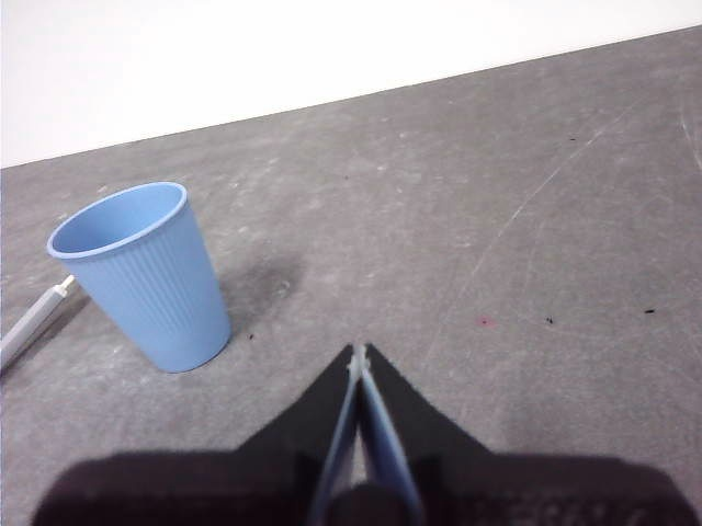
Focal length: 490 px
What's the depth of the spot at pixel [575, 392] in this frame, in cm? It's about 24.4 cm away.
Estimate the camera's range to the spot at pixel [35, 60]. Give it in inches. 29.9 in.
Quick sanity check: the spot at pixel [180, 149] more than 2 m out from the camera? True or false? False.
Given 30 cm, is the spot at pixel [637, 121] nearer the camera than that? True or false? False.
